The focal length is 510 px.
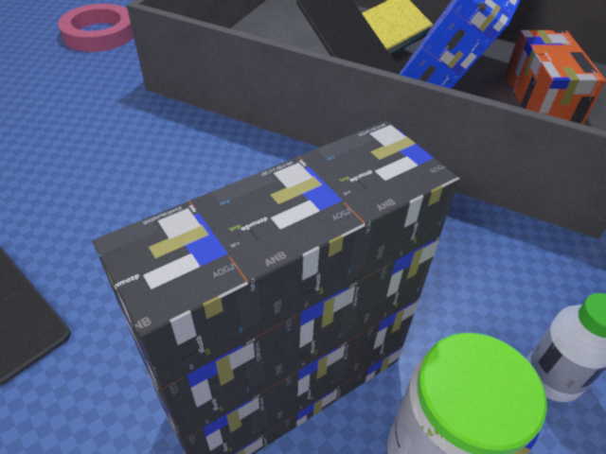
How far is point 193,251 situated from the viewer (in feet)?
0.813

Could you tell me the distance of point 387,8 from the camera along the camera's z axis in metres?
0.742

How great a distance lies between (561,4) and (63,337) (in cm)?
80.0

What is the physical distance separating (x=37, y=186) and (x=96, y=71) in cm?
24.7

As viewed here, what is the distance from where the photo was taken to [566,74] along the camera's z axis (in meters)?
0.636

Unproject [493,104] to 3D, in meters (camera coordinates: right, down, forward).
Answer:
(0.188, -0.121, 0.505)

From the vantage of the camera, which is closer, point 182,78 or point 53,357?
point 53,357

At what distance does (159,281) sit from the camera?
235 mm

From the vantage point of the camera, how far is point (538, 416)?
29.2 centimetres

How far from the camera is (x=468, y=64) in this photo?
53.6 centimetres

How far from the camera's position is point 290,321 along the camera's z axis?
284 mm

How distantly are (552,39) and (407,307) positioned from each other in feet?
1.708

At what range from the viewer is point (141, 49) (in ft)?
2.201

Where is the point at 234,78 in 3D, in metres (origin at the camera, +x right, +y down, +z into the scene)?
(-0.085, -0.182, 0.632)

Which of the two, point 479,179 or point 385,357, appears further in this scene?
point 479,179

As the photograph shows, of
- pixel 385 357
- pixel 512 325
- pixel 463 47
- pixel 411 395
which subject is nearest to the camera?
pixel 411 395

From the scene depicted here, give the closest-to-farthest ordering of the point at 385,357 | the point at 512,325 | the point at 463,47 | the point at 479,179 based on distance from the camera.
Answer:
the point at 385,357
the point at 512,325
the point at 463,47
the point at 479,179

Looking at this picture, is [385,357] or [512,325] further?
[512,325]

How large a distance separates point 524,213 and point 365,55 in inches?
11.03

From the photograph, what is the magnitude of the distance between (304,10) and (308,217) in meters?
0.493

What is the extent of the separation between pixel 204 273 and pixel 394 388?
0.253m

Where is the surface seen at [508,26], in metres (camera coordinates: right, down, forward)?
(0.329, -0.321, 0.820)

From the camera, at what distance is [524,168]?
53.4 cm
